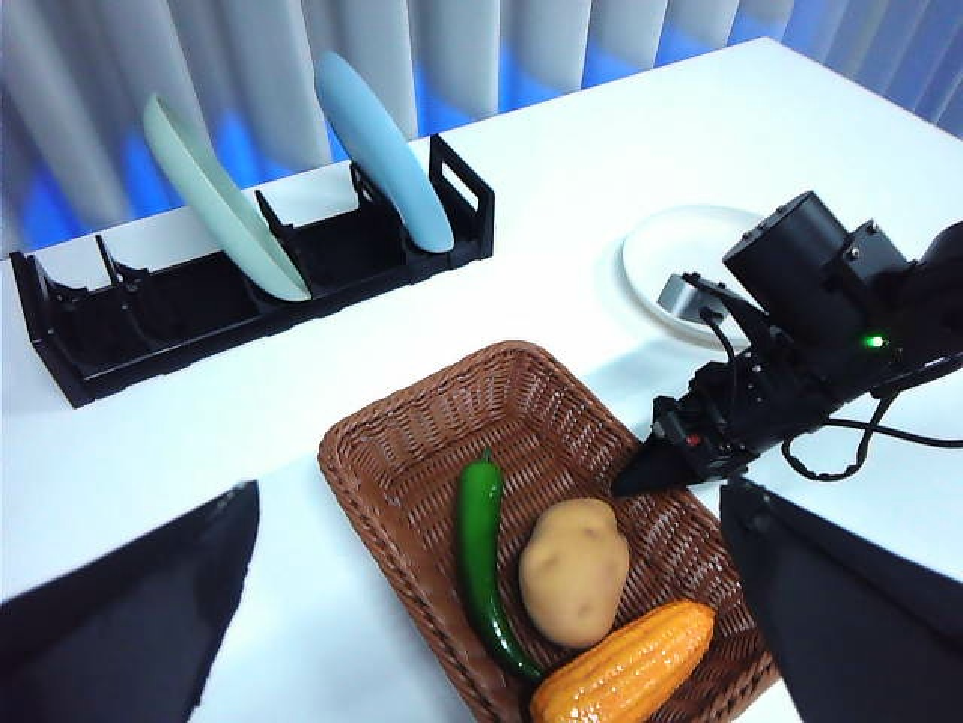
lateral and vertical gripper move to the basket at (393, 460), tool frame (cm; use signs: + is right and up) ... (-8, -18)
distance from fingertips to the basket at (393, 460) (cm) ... 40
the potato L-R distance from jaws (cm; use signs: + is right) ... 1
